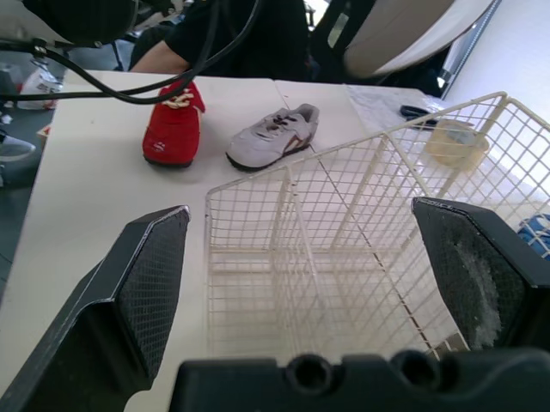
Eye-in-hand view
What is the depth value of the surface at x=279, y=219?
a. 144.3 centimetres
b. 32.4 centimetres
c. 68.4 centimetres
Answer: b. 32.4 centimetres
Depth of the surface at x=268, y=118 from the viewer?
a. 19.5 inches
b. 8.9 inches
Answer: a. 19.5 inches
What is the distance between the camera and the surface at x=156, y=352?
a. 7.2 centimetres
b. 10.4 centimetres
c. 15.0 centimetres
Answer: a. 7.2 centimetres
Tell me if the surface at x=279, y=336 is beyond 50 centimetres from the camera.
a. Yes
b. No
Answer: b. No
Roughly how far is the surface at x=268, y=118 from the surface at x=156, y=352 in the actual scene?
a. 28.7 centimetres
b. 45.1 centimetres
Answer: b. 45.1 centimetres
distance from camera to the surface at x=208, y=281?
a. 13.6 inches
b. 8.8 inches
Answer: a. 13.6 inches
